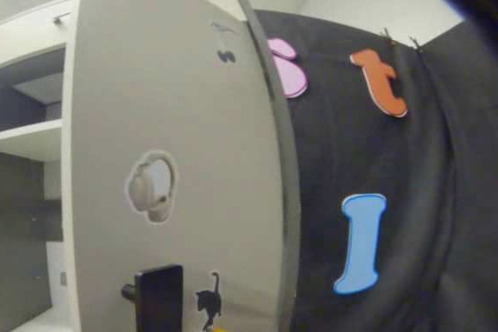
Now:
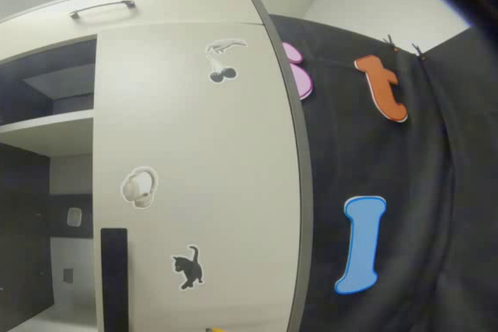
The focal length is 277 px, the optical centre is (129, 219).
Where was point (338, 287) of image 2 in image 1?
[337, 287]
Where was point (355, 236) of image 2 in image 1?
[354, 236]
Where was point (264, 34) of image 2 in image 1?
[247, 32]
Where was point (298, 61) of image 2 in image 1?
[292, 57]
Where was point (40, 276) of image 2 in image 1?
[36, 280]
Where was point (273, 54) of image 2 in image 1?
[255, 52]
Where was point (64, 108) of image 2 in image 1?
[51, 114]
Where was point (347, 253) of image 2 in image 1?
[346, 253]
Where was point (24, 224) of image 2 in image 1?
[19, 229]
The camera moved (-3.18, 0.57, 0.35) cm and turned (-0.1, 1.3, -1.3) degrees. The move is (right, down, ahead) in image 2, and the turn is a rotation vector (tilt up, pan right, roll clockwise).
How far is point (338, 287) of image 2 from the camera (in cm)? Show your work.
Match in image 1: (337, 287)
Lens distortion: too large to triangulate
Depth ≈ 60.0 cm
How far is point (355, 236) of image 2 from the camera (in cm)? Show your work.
Match in image 1: (354, 236)
Lens distortion: too large to triangulate
Depth ≈ 56.5 cm
